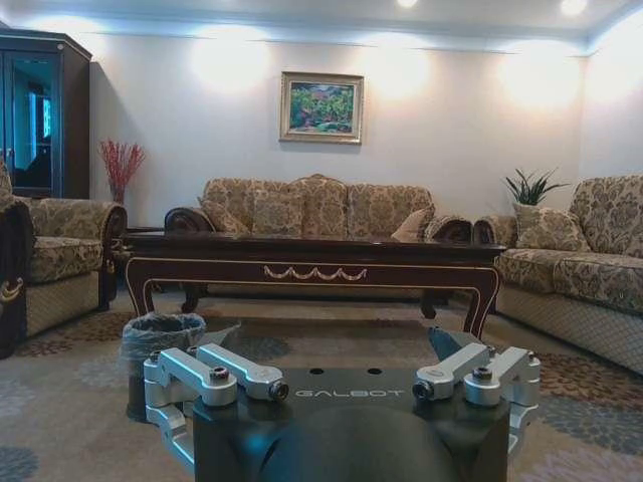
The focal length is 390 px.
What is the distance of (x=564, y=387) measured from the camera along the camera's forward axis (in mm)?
1464

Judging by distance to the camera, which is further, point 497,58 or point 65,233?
point 497,58

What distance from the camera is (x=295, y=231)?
3164 millimetres

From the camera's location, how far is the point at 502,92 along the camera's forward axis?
3826mm

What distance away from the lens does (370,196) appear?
351.9cm

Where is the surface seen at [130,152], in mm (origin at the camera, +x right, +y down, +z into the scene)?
(-1753, -865, 3680)

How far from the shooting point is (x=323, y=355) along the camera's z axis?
1.740 m

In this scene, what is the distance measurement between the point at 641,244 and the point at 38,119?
14.717 feet

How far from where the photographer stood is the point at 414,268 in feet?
5.804

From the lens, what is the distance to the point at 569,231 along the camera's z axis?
243.6cm

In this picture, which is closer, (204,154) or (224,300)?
(224,300)

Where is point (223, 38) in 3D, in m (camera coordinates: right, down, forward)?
(-0.881, -1.950, 3.704)

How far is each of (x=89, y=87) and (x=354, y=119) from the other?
98.95 inches

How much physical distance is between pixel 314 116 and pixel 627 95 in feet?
8.949

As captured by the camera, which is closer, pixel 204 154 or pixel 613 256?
pixel 613 256

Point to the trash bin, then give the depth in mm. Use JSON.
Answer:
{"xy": [151, 335], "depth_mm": 1107}

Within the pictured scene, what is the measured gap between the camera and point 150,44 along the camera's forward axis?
3681 mm

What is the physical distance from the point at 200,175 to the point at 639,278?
3362 millimetres
